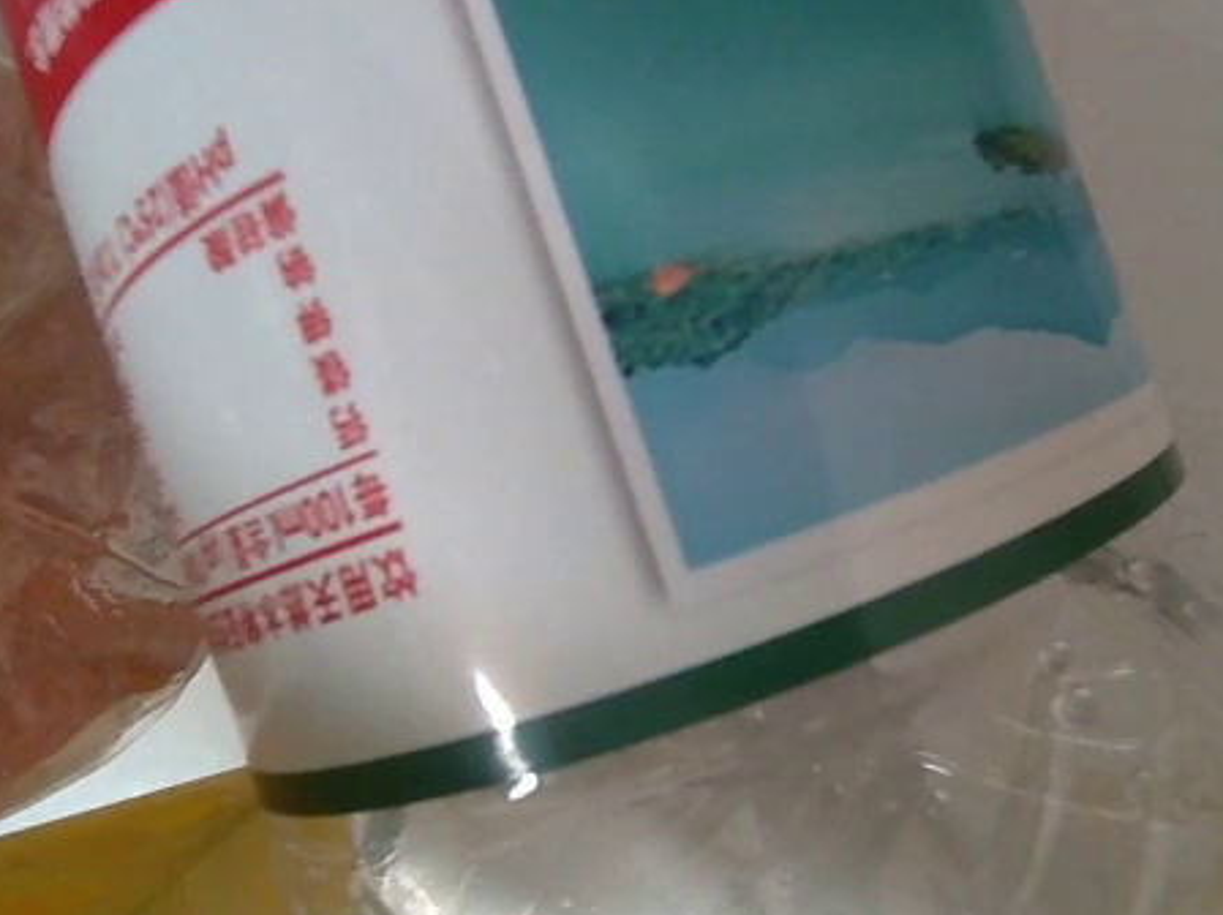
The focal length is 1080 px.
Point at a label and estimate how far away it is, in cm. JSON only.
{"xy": [592, 254], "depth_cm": 4.5}
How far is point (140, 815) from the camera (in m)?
0.079
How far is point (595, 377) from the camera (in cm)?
4.4
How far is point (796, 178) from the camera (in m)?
0.047
